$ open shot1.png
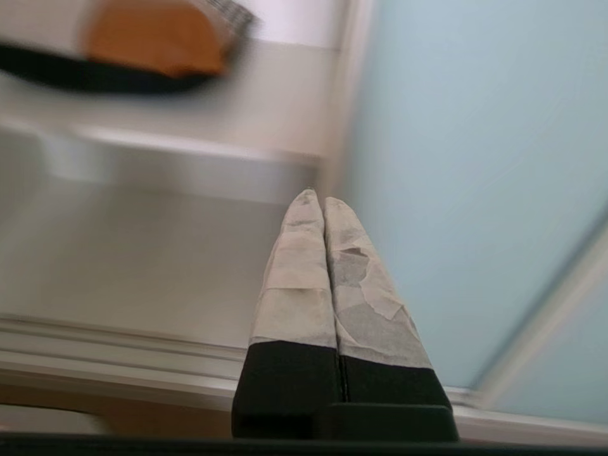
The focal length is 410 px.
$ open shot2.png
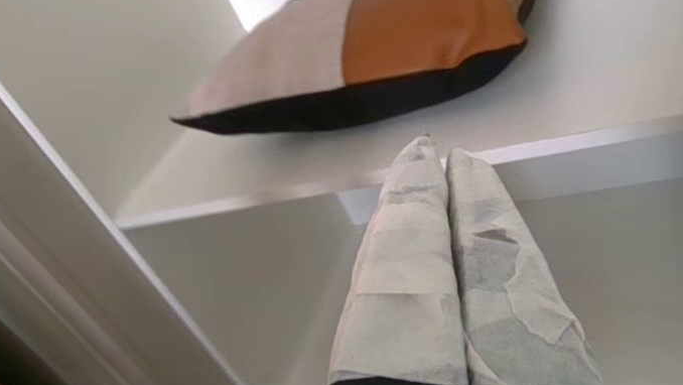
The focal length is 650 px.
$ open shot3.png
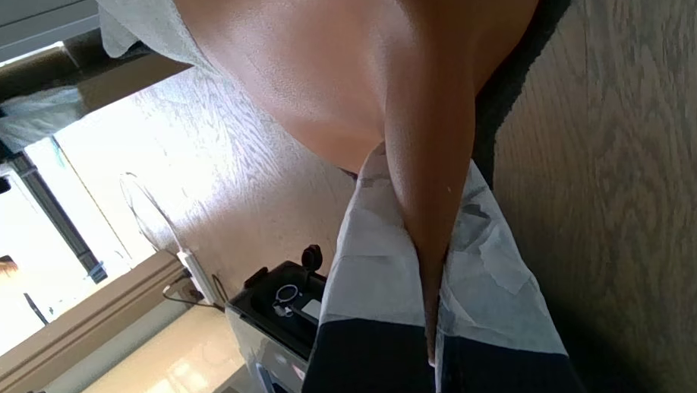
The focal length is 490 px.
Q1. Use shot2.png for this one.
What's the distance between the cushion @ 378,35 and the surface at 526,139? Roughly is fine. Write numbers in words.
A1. seven inches

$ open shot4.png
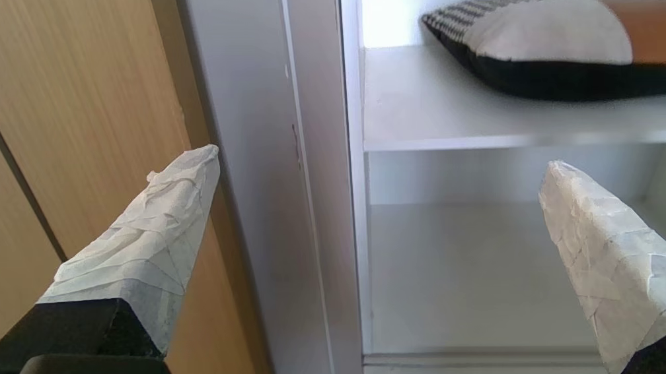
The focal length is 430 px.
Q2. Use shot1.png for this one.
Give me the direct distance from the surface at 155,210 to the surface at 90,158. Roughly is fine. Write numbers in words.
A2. nine inches

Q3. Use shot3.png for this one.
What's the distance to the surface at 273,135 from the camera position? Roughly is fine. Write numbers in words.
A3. thirty-four inches

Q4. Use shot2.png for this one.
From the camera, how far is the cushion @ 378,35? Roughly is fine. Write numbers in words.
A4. twenty-five inches

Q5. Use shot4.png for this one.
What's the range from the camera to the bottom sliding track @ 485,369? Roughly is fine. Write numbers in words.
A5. twenty-eight inches

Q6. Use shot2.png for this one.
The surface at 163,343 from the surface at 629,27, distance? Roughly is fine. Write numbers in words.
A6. twenty-seven inches

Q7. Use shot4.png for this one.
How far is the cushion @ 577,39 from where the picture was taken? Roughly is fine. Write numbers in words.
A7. twenty-two inches

